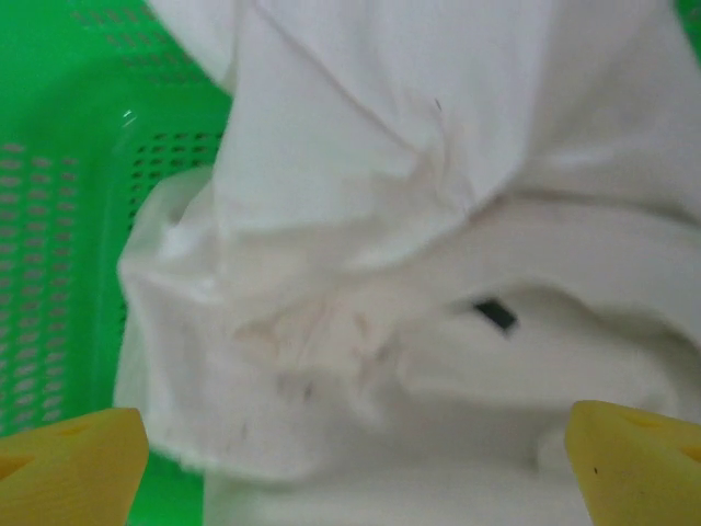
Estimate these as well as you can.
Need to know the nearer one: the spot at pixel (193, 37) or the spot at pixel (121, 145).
the spot at pixel (193, 37)
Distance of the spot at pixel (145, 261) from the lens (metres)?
roughly 0.170 m
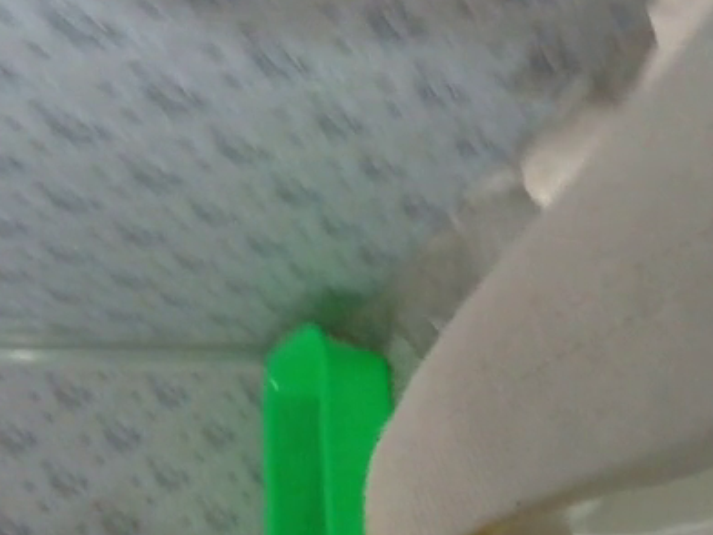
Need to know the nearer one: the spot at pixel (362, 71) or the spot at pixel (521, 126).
the spot at pixel (362, 71)
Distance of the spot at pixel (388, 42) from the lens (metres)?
roughly 0.505 m
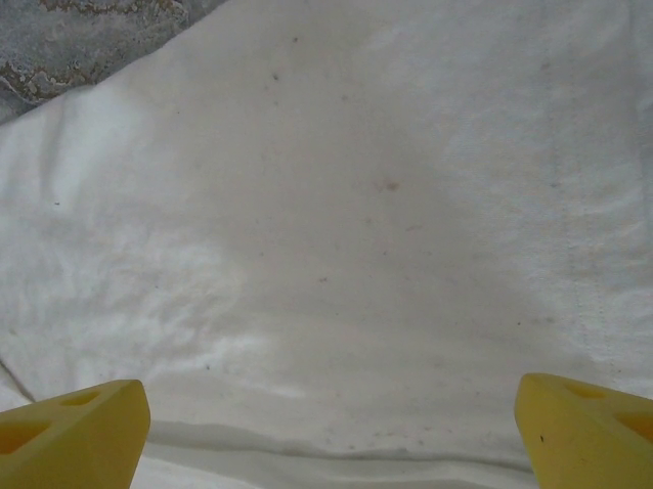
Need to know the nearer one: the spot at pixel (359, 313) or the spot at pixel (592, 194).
the spot at pixel (592, 194)
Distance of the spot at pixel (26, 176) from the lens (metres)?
roughly 0.228 m
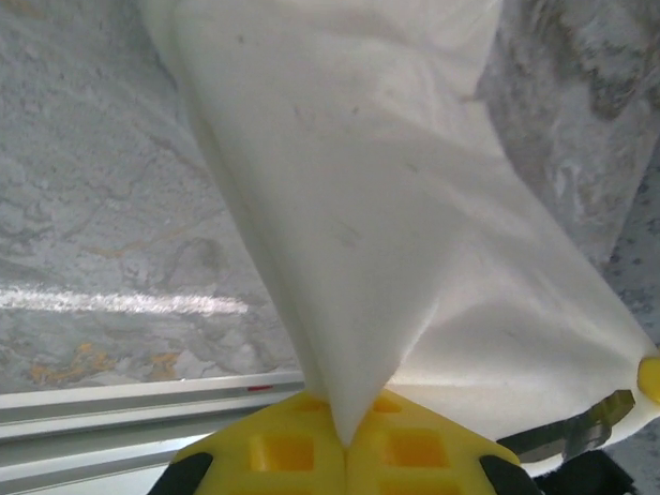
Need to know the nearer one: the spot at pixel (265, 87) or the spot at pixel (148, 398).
the spot at pixel (265, 87)
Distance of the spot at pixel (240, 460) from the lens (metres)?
roughly 0.063 m
